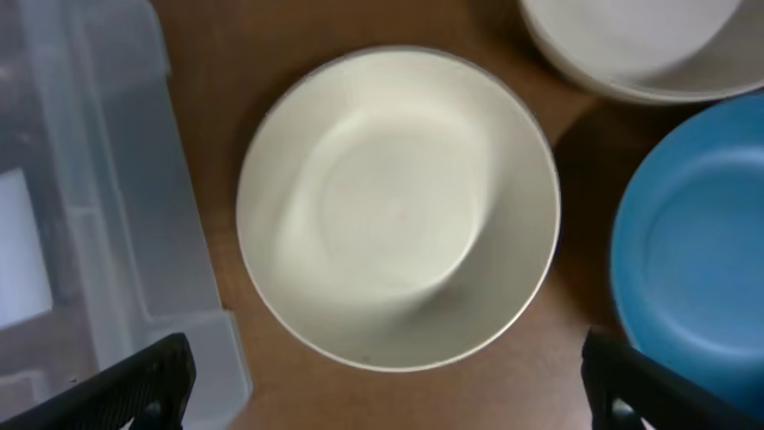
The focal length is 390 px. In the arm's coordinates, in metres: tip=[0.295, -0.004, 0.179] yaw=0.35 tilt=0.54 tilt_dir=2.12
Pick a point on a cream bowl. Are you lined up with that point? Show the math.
Cream bowl: at (396, 206)
Spot straight below the gripper: (409, 287)
Gap right in the image ≈ -0.010 m
Gap up in the image ≈ 0.061 m
Image right, in the arm's axes = (cos(yaw), sin(yaw)) = (cos(0.35), sin(0.35)) = (0.939, 0.343)
Image up, in the arm's axes = (-sin(yaw), cos(yaw)) = (-0.343, 0.939)
Move = gap right × image right + gap up × image up = -0.010 × (0.939, 0.343) + 0.061 × (-0.343, 0.939) = (-0.030, 0.054) m
New position = tip + move = (0.295, -0.004) + (-0.030, 0.054) = (0.265, 0.050) m
Distance to move = √((-0.030)² + 0.054²) = 0.062 m
Lined up (within 0.02 m)? 0.062 ≥ 0.02, so no
